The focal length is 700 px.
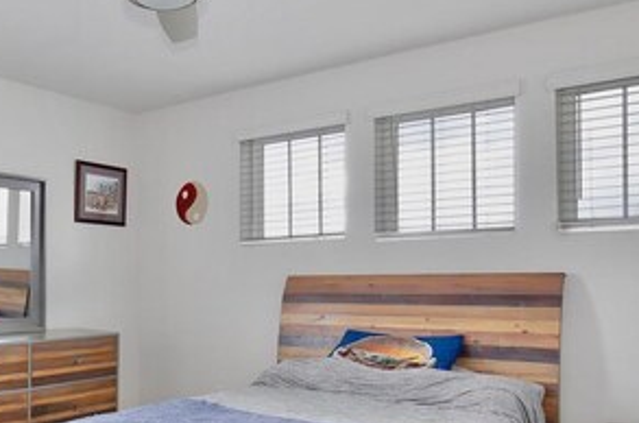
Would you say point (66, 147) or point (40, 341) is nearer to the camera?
point (40, 341)

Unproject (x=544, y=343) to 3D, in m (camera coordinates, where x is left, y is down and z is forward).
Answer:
(-1.08, 0.67, 3.73)

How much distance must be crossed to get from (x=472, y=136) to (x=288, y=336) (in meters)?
1.57

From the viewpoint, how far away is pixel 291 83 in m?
4.71

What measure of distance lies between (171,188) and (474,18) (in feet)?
7.90

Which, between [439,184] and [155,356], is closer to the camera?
[439,184]

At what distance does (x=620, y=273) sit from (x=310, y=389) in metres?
1.58

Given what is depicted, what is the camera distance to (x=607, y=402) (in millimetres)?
3666

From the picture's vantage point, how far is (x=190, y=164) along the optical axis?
5.08m

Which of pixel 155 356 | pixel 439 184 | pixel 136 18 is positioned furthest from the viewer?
pixel 155 356

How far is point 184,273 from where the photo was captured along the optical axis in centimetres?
502

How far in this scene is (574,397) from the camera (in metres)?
3.73

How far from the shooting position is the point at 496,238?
4.02 m

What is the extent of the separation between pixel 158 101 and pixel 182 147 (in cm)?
37

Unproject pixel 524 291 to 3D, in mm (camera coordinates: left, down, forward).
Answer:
(-1012, 422, 3834)

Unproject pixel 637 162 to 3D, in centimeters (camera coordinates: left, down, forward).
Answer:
(-148, -21, 376)

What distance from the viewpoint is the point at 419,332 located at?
4008mm

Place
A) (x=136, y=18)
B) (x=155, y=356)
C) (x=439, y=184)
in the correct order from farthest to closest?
(x=155, y=356) → (x=439, y=184) → (x=136, y=18)

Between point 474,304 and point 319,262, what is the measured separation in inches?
39.5

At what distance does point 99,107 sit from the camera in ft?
16.5

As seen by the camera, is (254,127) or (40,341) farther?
(254,127)

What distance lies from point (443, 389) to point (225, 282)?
1.92m

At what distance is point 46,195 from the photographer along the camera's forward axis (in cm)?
451
